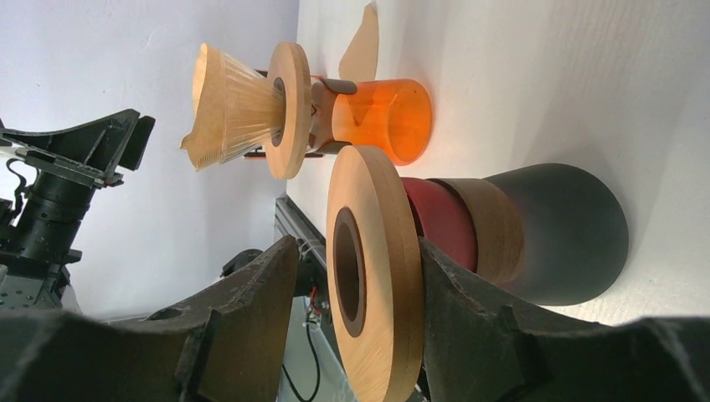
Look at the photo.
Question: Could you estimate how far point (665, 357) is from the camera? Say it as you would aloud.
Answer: three centimetres

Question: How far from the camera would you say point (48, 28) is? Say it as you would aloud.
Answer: sixty-three centimetres

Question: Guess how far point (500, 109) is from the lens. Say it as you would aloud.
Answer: twenty-eight centimetres

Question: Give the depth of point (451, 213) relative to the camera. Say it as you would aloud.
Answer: sixteen centimetres

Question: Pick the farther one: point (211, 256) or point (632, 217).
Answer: point (211, 256)

